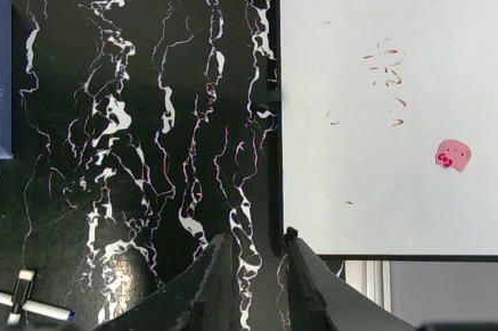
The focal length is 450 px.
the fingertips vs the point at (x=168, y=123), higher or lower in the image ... Lower.
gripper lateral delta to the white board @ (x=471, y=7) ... Right 181 mm.
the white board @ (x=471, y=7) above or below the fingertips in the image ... Above.
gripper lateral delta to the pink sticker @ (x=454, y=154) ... Right 165 mm.
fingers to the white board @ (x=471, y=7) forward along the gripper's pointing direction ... 279 mm.
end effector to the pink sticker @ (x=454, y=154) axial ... 182 mm.
